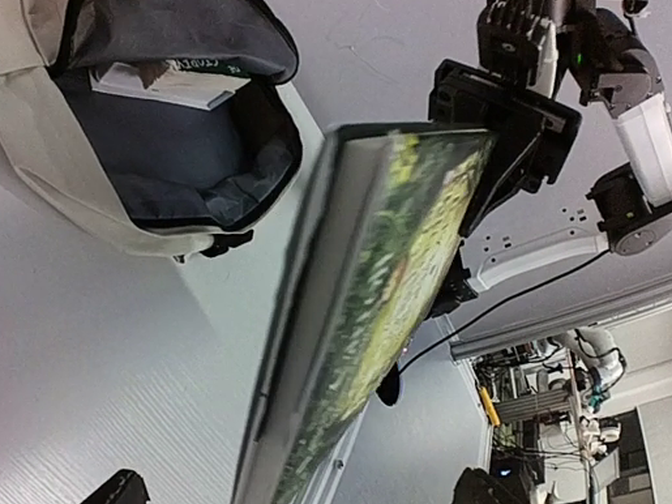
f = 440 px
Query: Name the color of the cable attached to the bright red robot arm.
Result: The arm is white and black; its cable is black.
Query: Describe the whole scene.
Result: A robot gripper holds a book-like object with a green and yellow picture on its cover, blurred by motion, above a pale work surface. An open bag with something white inside sits nearby, and a white and black robot arm is mounted on the other side. A cluttered lab area with more equipment is visible in the background.
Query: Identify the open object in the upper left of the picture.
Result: A beige and gray bag
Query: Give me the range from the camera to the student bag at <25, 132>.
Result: Approximately 24.5 centimeters
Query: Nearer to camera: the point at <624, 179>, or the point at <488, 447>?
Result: The point at <624, 179>
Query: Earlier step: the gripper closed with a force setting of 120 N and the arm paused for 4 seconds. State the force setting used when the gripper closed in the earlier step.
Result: The gripper closed with a force setting of 120 N.
